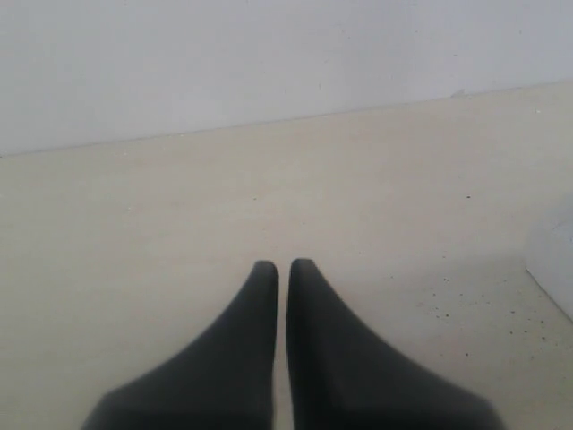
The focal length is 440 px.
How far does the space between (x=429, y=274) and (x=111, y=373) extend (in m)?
0.264

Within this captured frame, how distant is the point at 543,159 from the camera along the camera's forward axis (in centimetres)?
50.7

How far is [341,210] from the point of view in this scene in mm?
462

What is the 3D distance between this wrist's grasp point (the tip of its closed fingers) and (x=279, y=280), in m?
0.021

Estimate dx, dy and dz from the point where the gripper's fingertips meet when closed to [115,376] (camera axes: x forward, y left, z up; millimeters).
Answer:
(206, 125, -101)

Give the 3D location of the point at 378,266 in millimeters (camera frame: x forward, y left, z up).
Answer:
(392, -83, -63)

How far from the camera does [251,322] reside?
83mm

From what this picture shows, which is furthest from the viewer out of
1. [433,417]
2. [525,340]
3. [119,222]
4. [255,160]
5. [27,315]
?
[255,160]

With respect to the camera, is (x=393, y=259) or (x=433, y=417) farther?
(x=393, y=259)

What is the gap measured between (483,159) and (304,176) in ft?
0.688

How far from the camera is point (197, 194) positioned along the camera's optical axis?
51.6 centimetres

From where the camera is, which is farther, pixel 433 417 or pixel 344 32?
pixel 344 32

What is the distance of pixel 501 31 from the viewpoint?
617 millimetres

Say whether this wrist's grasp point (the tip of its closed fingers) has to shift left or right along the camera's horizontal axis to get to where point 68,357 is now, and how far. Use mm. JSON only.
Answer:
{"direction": "left", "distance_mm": 168}

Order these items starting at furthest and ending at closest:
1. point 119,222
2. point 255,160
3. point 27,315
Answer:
1. point 255,160
2. point 119,222
3. point 27,315

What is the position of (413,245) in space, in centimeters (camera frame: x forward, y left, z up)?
(41.0, -11.9, -4.6)

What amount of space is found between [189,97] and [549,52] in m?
0.519

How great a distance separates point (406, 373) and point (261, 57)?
57.2 cm

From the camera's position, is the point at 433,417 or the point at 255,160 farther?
the point at 255,160

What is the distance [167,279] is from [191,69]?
0.310 m

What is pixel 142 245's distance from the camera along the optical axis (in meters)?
0.449

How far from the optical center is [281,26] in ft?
1.888

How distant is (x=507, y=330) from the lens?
1.071 ft

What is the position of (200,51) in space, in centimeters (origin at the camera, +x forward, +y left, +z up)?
(58.1, 11.0, 18.8)

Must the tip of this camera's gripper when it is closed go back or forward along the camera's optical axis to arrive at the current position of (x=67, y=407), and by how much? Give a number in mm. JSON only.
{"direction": "forward", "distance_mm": 190}

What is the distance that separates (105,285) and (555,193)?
0.449 m

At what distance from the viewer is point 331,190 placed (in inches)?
19.49
